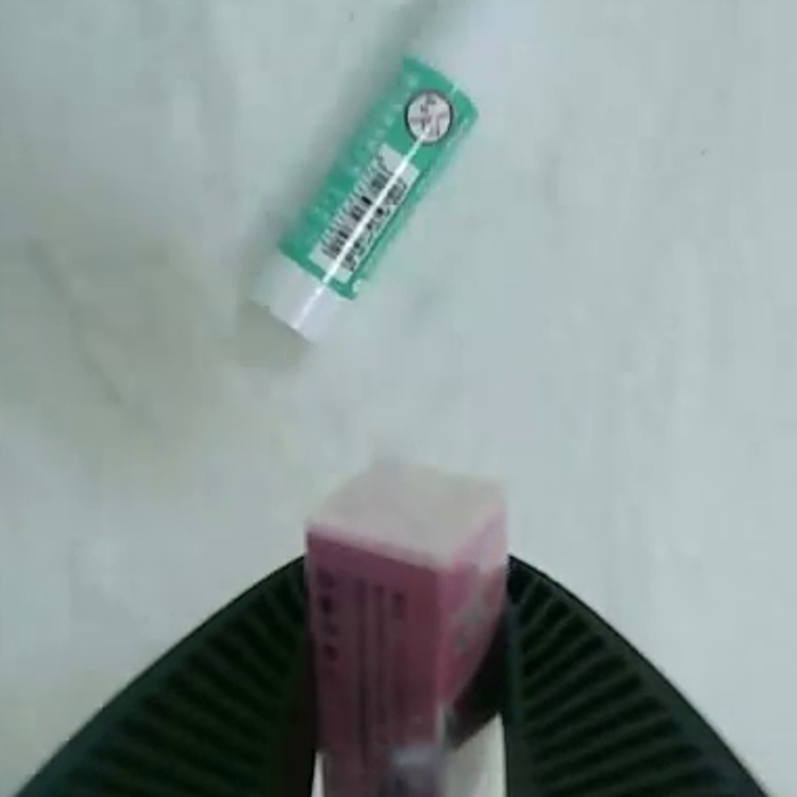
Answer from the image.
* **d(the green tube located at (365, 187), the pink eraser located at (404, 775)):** 5.1 inches
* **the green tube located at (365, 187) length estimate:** 3.1 inches
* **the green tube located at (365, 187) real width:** 0.8 inches
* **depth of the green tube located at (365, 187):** 8.0 inches
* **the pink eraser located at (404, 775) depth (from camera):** 4.5 inches
